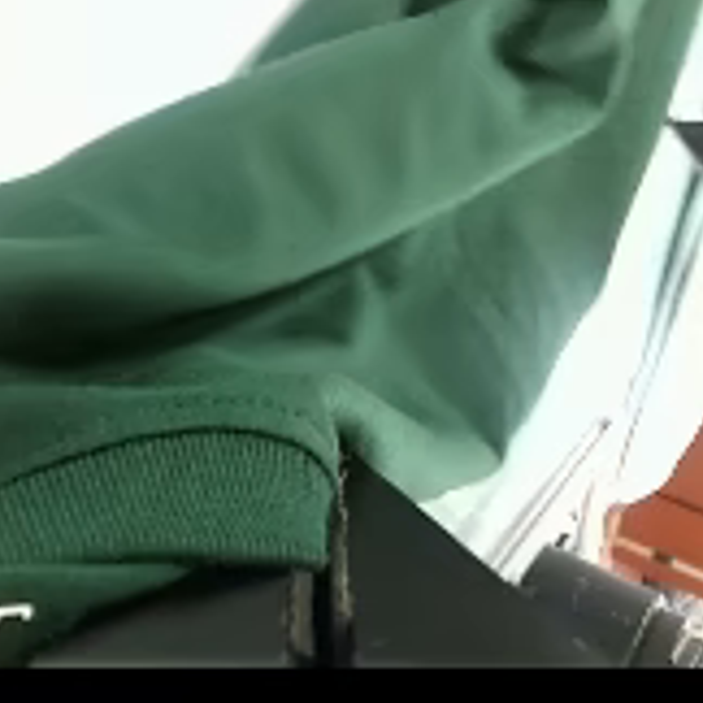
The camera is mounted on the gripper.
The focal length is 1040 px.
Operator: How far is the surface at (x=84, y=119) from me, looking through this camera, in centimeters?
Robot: Approximately 19.8 centimeters
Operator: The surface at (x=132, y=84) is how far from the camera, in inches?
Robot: Approximately 8.1 inches
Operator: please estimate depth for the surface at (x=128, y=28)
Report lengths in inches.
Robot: Approximately 7.9 inches
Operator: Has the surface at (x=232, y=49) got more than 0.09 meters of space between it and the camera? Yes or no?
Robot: Yes
